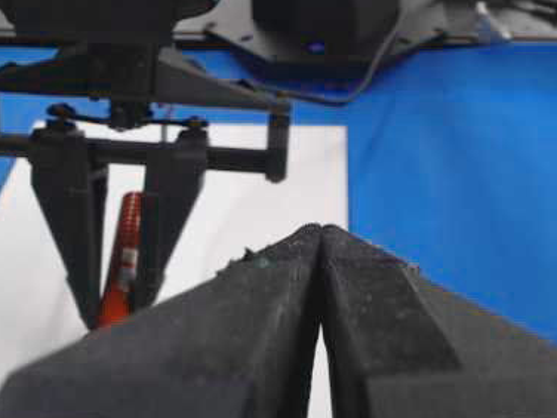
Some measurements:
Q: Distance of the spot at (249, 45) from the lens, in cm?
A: 74.7 centimetres.
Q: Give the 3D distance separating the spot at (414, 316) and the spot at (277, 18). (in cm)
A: 69.3 centimetres.
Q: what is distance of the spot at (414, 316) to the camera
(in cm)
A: 7.8 centimetres.
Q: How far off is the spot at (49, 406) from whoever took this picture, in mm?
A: 58 millimetres.
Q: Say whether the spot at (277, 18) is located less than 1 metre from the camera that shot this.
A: Yes.
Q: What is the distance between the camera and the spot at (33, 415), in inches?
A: 2.3 inches.
